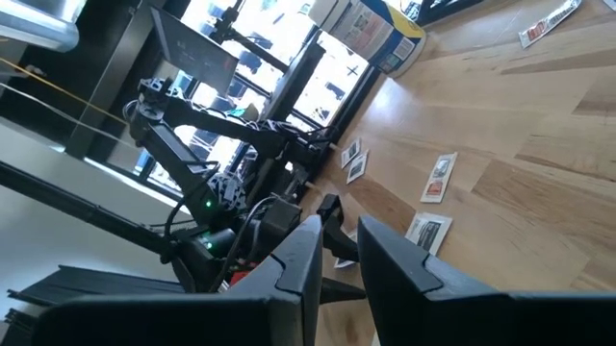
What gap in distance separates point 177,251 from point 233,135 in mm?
356

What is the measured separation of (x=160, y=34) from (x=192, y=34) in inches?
6.00

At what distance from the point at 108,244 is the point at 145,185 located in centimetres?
60.4

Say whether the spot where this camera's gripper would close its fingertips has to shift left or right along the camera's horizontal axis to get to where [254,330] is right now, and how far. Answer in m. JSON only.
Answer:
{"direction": "left", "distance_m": 0.018}

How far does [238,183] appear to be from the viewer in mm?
462

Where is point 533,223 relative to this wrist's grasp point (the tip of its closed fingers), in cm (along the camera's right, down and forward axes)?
(14.9, 1.7, 11.7)

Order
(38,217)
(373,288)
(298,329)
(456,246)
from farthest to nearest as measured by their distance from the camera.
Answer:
(38,217), (456,246), (373,288), (298,329)

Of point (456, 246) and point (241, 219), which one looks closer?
point (456, 246)

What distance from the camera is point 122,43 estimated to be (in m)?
2.244

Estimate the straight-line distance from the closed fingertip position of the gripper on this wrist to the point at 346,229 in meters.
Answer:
0.380

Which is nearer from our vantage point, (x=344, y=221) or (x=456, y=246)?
(x=456, y=246)

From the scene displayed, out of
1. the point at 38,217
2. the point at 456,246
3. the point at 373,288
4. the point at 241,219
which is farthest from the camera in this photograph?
the point at 38,217

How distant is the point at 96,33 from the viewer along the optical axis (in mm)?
2231

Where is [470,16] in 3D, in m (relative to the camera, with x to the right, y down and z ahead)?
(0.236, -0.239, 0.470)

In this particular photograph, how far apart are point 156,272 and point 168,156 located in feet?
7.650

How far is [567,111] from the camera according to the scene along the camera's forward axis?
0.813 feet

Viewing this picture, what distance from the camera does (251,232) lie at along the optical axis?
0.374 m

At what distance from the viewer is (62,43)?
1968 mm

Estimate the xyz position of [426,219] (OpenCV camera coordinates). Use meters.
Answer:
(0.118, 0.047, 0.329)

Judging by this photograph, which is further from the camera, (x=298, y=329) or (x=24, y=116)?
(x=24, y=116)

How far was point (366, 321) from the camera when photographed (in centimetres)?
33.0

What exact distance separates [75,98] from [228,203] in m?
2.616

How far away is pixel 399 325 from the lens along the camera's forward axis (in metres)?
0.070

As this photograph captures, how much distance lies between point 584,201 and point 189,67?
49.47 inches

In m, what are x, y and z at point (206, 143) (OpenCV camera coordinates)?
(-1.010, -0.291, 2.947)

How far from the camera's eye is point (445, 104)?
41.4 cm

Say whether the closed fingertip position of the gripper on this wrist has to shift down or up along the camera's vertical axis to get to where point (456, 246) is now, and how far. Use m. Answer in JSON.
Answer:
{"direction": "down", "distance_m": 0.045}
